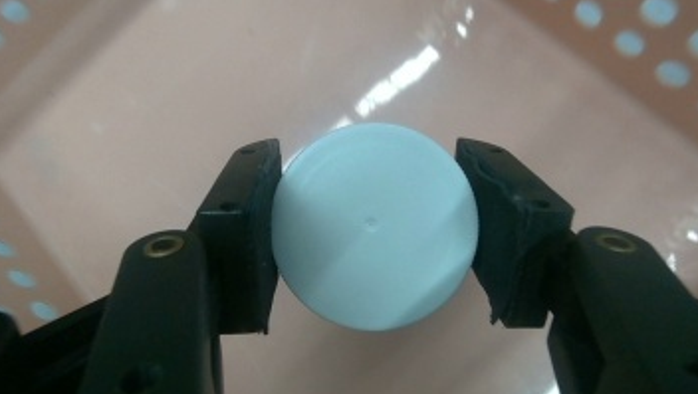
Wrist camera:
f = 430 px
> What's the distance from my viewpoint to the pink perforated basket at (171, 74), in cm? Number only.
18
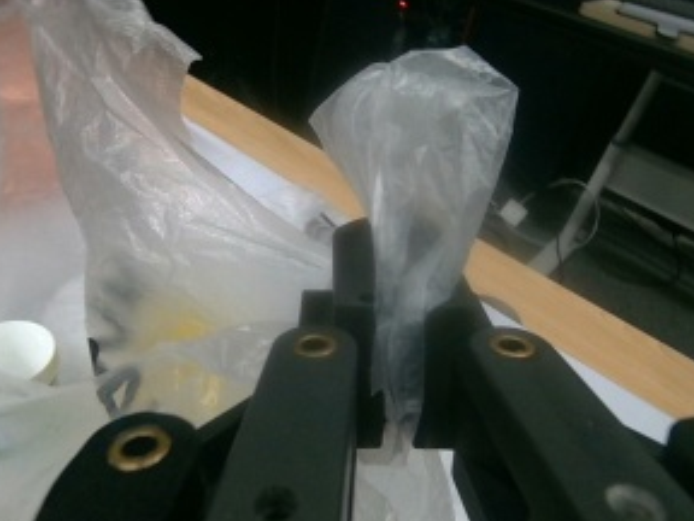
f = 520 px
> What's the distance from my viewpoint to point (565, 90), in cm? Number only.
157
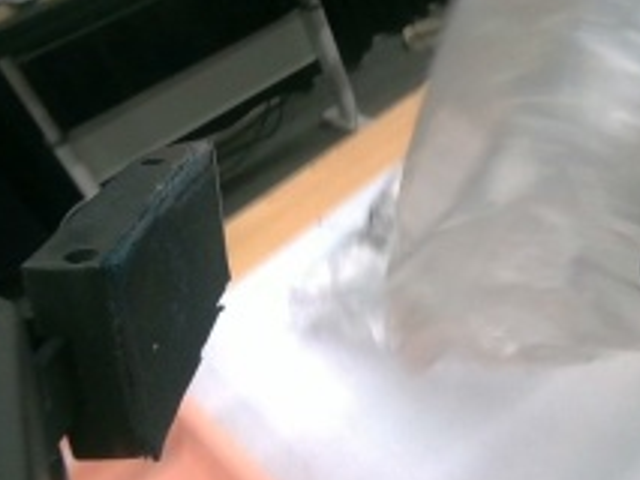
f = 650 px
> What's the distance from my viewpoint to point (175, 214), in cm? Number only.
10
